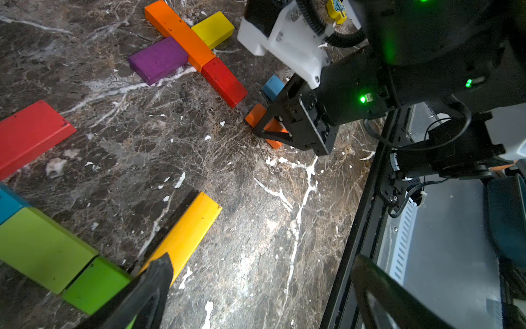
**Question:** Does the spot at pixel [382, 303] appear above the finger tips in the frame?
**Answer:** no

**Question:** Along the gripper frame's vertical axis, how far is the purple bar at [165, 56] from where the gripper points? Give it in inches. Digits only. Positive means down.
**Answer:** -3.6

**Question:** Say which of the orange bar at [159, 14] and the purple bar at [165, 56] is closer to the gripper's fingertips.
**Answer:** purple bar

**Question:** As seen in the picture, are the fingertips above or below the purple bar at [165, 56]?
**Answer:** below

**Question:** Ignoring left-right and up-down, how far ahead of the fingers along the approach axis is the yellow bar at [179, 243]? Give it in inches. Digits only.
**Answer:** 2.4

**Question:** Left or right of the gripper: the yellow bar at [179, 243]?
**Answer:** left

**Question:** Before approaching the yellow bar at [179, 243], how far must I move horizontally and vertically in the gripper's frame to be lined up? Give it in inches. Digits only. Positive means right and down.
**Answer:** [-3.0, 2.3]

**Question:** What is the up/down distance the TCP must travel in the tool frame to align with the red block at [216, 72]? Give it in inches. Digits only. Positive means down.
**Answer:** -2.9

